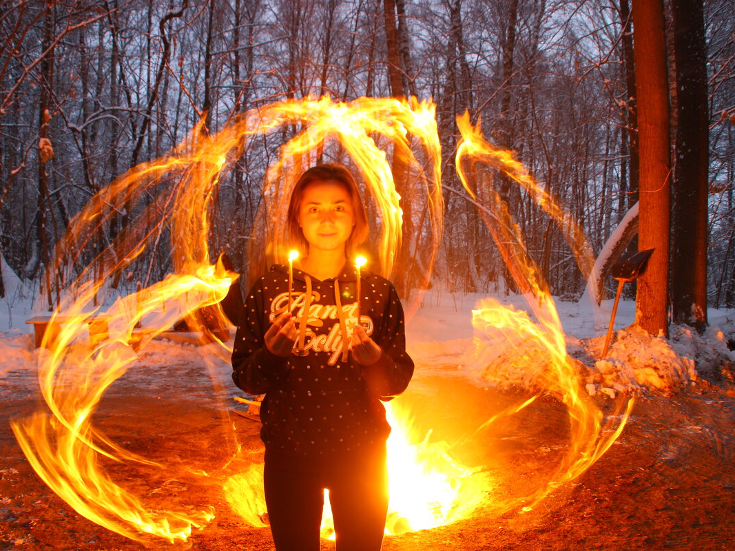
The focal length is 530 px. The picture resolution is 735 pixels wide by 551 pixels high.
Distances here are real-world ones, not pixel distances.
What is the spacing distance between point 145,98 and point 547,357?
19.5 m

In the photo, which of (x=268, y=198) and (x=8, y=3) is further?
(x=268, y=198)

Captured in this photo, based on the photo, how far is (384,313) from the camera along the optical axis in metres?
2.12

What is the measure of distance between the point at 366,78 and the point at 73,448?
15.4 metres

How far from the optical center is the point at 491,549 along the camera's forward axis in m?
3.14

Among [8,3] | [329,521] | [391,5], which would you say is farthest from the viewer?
[391,5]

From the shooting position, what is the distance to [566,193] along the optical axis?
23.6 metres

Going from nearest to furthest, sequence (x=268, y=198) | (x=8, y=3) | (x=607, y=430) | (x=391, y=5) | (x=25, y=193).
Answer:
(x=607, y=430) < (x=8, y=3) < (x=391, y=5) < (x=268, y=198) < (x=25, y=193)

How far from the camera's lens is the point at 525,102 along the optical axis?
19.7 metres

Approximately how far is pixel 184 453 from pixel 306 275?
3.46m

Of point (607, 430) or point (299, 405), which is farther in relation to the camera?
point (607, 430)

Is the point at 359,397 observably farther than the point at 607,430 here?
No

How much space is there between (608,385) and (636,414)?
1062 mm

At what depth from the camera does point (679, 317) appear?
31.4 ft

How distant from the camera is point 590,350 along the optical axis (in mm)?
8280

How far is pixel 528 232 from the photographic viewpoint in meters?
23.3

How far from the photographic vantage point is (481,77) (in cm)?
1977

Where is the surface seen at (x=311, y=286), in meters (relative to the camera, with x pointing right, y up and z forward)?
(-0.22, -0.04, 2.09)

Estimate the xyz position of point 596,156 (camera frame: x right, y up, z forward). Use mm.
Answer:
(7430, 3853, 17354)

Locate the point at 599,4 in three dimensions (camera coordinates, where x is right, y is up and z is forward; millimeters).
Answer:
(6784, 7930, 15660)

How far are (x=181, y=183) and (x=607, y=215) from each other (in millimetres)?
22247

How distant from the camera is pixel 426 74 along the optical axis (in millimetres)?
19113

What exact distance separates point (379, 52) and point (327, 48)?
190cm
